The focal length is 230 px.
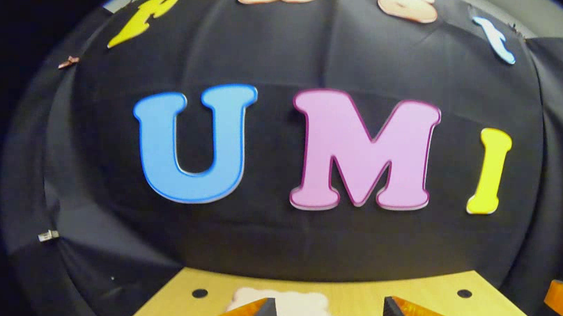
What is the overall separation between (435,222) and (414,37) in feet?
1.876

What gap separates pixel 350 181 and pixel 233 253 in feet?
1.245

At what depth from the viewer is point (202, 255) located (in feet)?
1.867

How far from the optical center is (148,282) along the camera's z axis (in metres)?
0.569

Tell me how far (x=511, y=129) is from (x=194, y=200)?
0.914 metres

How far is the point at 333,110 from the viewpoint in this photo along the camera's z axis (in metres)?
0.465

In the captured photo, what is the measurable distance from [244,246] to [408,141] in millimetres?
503

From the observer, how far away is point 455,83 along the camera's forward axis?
418mm

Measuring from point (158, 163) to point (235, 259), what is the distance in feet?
1.172

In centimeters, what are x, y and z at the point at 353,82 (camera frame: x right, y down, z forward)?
(14.9, -19.8, 45.7)

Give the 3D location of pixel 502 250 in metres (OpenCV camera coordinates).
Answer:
(0.751, 0.327, 0.413)

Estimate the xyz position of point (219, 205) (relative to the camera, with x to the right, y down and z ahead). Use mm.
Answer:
(-158, 126, 526)

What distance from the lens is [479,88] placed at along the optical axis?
0.406m

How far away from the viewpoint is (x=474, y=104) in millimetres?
411

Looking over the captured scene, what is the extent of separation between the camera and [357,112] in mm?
457

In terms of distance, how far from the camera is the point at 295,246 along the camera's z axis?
517 millimetres

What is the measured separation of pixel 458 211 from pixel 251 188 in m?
0.540

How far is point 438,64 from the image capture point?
16.72 inches
